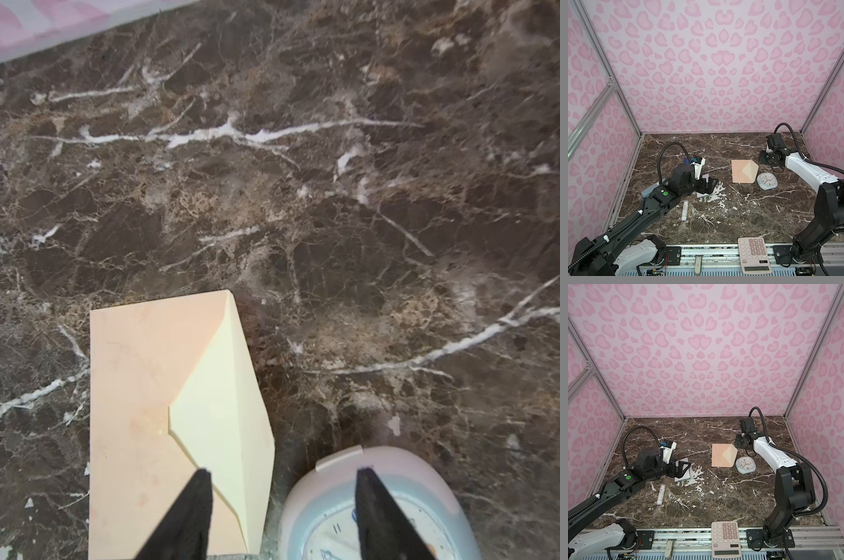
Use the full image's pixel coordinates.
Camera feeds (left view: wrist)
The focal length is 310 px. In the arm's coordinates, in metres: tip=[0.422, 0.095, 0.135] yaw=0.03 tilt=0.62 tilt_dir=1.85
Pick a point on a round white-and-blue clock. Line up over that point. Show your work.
Round white-and-blue clock: pixel (329, 541)
Where the gripper would land: (309, 385)
Gap right in the image ≈ 0.012 m
Gap up in the image ≈ -0.067 m
Image right, in the arm's axes = (cos(yaw), sin(yaw)) = (cos(0.03), sin(0.03)) = (1.000, 0.030)
Image up, in the arm's axes = (-sin(yaw), cos(yaw)) = (-0.030, 1.000)
Move = gap right · image right + gap up · image up = 0.012 · (1.000, 0.030) + (-0.067) · (-0.030, 1.000) = (0.014, -0.067) m
Target = tip + move = (0.422, 0.095) + (0.014, -0.067) = (0.436, 0.028) m
Length of the move = √(0.014² + (-0.067)²) = 0.068 m
Lined up before moving (within 0.02 m)? 0.068 ≥ 0.02, so no
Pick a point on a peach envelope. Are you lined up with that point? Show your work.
Peach envelope: pixel (136, 411)
Where the gripper would land: (309, 385)
Gap right in the image ≈ -0.125 m
Gap up in the image ≈ -0.020 m
Image right, in the arm's axes = (cos(yaw), sin(yaw)) = (cos(0.03), sin(0.03)) = (1.000, 0.030)
Image up, in the arm's axes = (-sin(yaw), cos(yaw)) = (-0.030, 1.000)
Move = gap right · image right + gap up · image up = -0.125 · (1.000, 0.030) + (-0.020) · (-0.030, 1.000) = (-0.124, -0.024) m
Target = tip + move = (0.422, 0.095) + (-0.124, -0.024) = (0.298, 0.071) m
Length of the move = √((-0.124)² + (-0.024)²) = 0.126 m
Lined up (within 0.02 m)? 0.126 ≥ 0.02, so no
